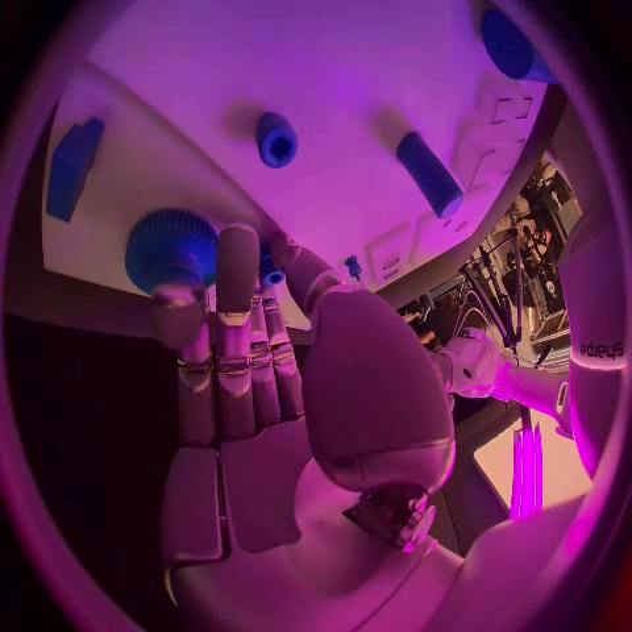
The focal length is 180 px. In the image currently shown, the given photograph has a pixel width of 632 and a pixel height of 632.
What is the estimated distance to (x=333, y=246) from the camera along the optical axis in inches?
5.96

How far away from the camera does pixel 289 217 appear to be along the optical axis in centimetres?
9.7

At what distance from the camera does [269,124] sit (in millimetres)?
42

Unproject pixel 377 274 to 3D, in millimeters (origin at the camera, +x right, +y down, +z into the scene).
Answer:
(90, -45, 229)

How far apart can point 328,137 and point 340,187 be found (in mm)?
30

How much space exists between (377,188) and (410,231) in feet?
0.283

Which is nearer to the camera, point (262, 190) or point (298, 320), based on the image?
point (262, 190)

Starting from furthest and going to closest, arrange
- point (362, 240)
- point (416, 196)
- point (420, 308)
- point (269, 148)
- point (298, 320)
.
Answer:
point (420, 308) → point (298, 320) → point (362, 240) → point (416, 196) → point (269, 148)

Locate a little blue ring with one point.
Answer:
(277, 138)

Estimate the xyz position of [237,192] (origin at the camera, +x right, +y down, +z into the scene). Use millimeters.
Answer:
(-37, -50, 78)

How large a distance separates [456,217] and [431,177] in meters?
0.162

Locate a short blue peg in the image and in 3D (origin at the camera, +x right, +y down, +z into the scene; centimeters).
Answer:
[432, 173], at (5.6, -5.3, 6.0)

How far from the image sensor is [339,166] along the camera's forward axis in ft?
0.253

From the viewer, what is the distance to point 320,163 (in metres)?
0.073

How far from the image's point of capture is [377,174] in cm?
8.8

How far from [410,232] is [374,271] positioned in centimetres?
6.5

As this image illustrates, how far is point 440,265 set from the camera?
1.165 ft

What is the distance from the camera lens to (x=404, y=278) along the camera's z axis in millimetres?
330

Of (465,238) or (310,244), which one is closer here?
(310,244)
